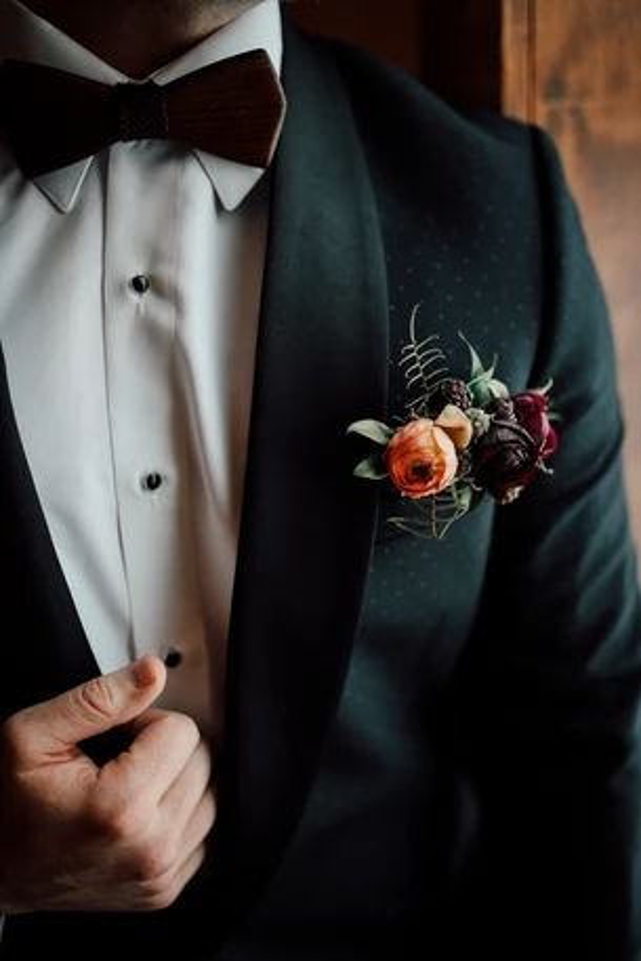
object width the orange rose at pixel (421, 459) ... 3.2 cm.
the bow tie knot at pixel (139, 112) span across ... 2.3 cm.
the boutonniere measured width ... 8.6 cm.
